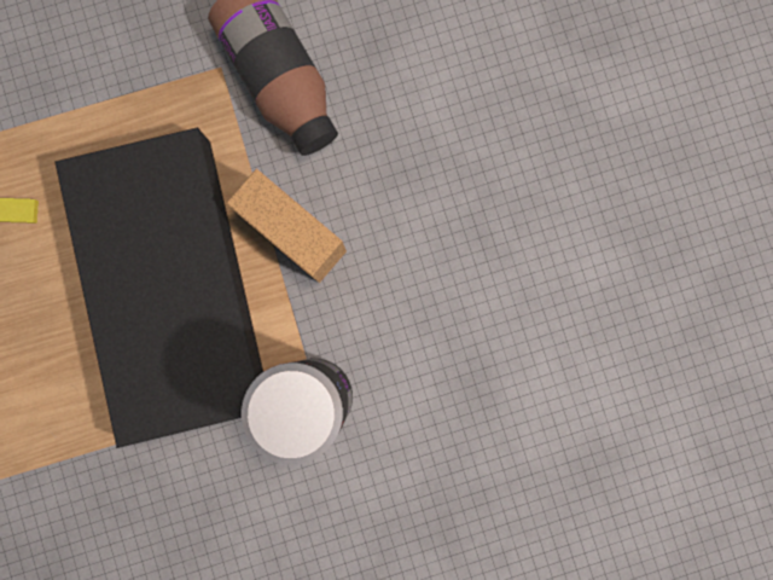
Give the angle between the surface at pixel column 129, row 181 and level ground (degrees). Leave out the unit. 0
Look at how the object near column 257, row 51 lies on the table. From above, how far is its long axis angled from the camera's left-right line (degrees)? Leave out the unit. 60
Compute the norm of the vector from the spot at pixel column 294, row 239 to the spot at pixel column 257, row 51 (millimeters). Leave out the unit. 130
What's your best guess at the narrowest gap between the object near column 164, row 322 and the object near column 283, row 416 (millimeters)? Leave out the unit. 4
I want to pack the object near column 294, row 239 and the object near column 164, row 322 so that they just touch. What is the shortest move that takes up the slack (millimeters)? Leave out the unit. 10
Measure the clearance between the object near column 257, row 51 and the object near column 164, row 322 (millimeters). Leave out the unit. 41
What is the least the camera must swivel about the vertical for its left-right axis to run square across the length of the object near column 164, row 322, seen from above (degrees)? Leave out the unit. 14
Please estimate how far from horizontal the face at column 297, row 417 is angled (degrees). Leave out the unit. 0
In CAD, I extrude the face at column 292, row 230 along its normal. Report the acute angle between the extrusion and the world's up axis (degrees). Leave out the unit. 0
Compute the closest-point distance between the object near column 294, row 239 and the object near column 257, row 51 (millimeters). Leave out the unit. 29
